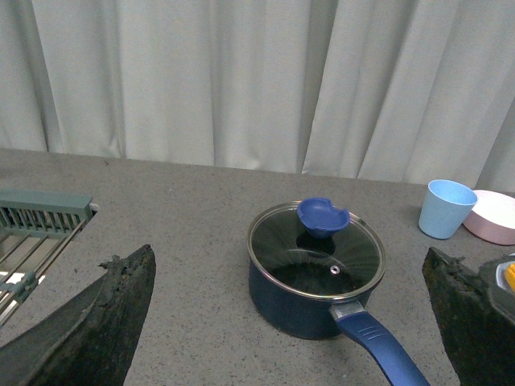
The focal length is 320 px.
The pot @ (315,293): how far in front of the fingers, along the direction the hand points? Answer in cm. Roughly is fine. 16 cm
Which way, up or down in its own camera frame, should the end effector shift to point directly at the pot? down
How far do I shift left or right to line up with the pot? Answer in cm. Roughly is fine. right: 5 cm
